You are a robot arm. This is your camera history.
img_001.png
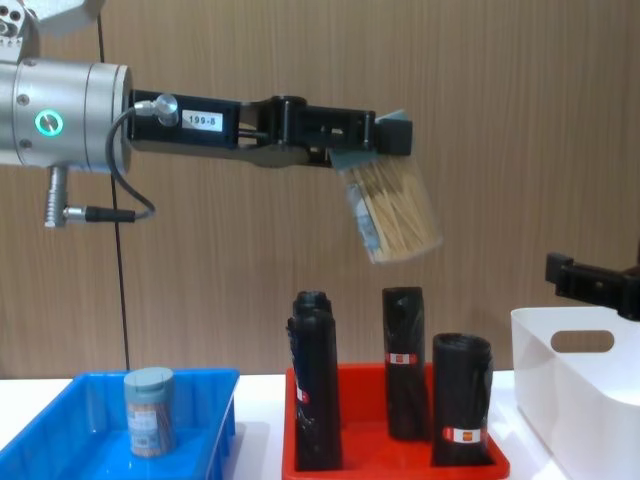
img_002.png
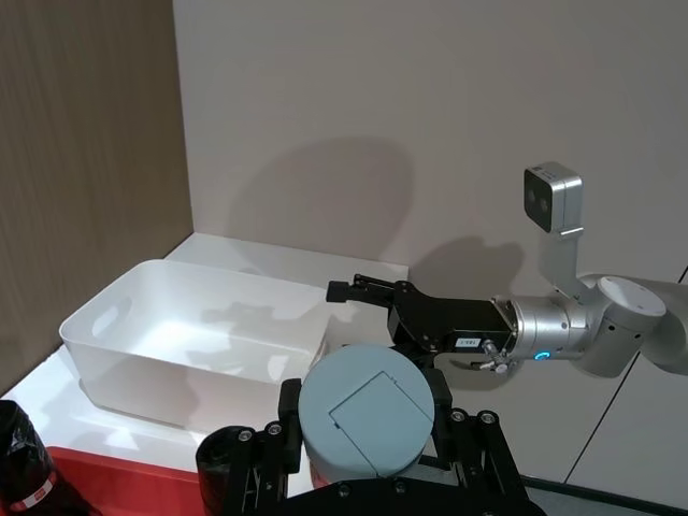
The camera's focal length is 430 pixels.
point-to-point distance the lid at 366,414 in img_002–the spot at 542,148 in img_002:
76 cm
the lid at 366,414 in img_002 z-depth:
16 cm
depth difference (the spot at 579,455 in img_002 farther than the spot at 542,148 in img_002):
33 cm
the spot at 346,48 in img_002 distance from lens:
76 cm
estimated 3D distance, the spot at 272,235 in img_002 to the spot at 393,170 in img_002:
31 cm
